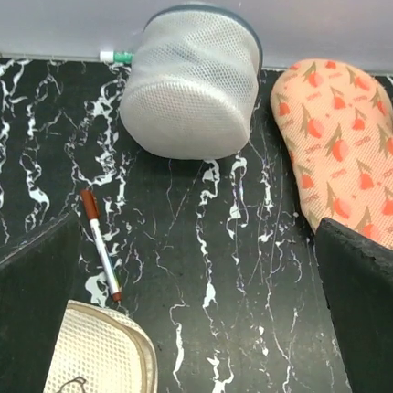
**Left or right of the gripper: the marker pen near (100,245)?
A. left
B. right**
A

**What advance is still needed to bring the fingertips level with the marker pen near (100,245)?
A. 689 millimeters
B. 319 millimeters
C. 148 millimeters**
C

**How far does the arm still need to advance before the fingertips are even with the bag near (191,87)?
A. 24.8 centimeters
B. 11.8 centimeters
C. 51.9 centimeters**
A

